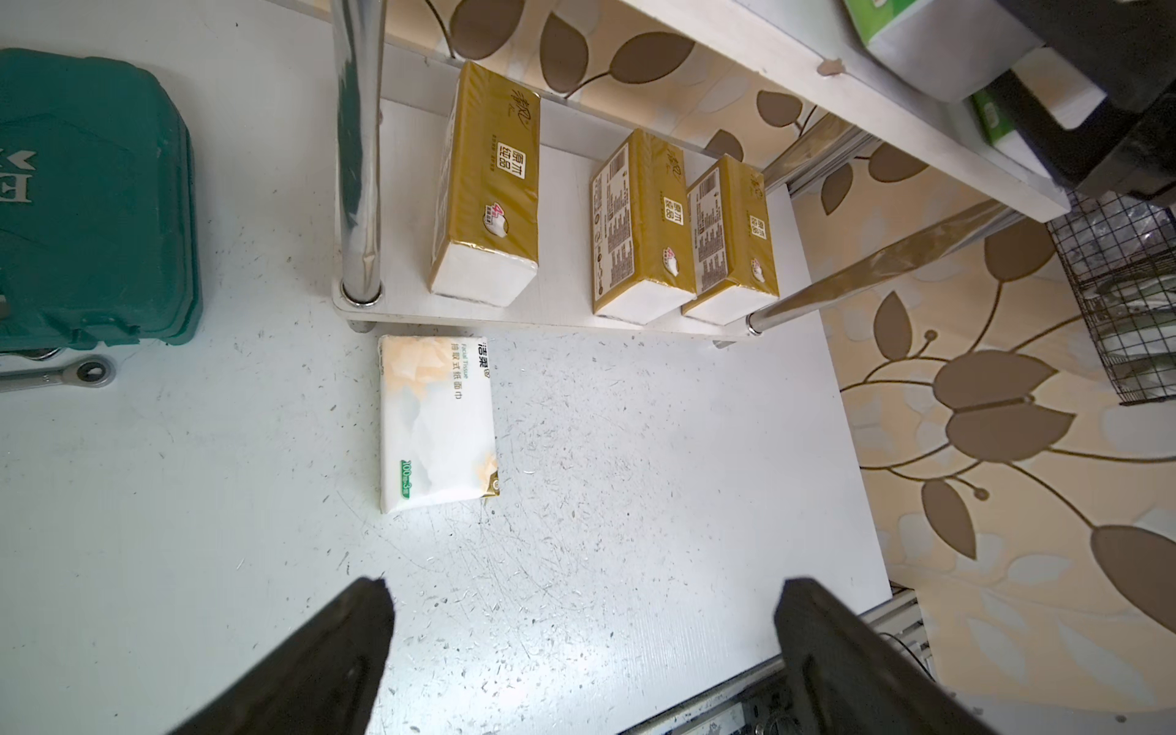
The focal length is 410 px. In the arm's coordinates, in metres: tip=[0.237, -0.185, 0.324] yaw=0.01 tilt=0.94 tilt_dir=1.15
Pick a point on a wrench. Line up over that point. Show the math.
Wrench: pixel (100, 371)
Where the gripper would land: (406, 548)
Gap right in the picture ≈ -0.216 m
Gap up in the picture ≈ 0.112 m
Picture right, in the arm's axes = (cos(yaw), sin(yaw)) = (cos(0.01), sin(0.01)) = (1.000, 0.010)
Picture up, in the arm's axes = (-sin(yaw), cos(yaw)) = (-0.010, 1.000)
Move = gap right · picture right + gap up · picture up = -0.216 · (1.000, 0.010) + 0.112 · (-0.010, 1.000) = (-0.217, 0.110) m
Goal = tip + move = (0.237, -0.185) + (-0.217, 0.110) = (0.020, -0.075) m
Distance to move = √((-0.217)² + 0.110²) = 0.243 m
Lined up already (within 0.02 m)? 0.243 ≥ 0.02, so no
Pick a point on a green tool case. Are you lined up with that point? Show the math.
Green tool case: pixel (100, 274)
Where the gripper would land: (406, 548)
Gap right in the picture ≈ -0.209 m
Gap up in the picture ≈ 0.157 m
Picture right, in the arm's axes = (cos(yaw), sin(yaw)) = (cos(0.01), sin(0.01)) = (1.000, 0.010)
Picture up, in the arm's axes = (-sin(yaw), cos(yaw)) = (-0.010, 1.000)
Move = gap right · picture right + gap up · picture up = -0.209 · (1.000, 0.010) + 0.157 · (-0.010, 1.000) = (-0.211, 0.155) m
Goal = tip + move = (0.237, -0.185) + (-0.211, 0.155) = (0.026, -0.030) m
Distance to move = √((-0.211)² + 0.155²) = 0.262 m
Lined up (within 0.02 m)? 0.262 ≥ 0.02, so no
